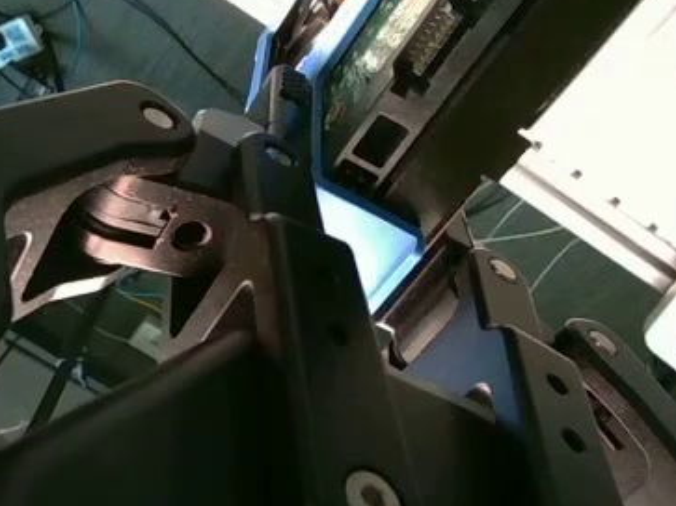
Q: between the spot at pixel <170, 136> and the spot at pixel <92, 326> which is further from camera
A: The spot at pixel <92, 326>.
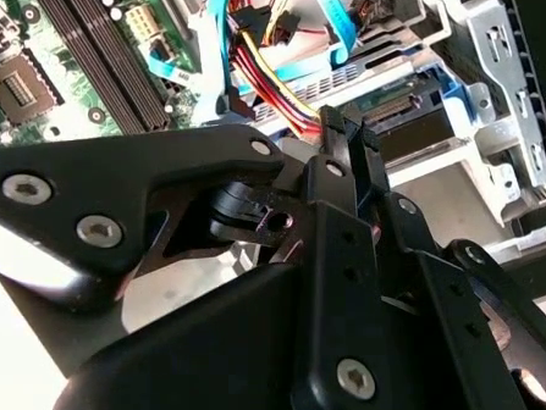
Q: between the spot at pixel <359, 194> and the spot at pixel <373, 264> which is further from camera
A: The spot at pixel <359, 194>.
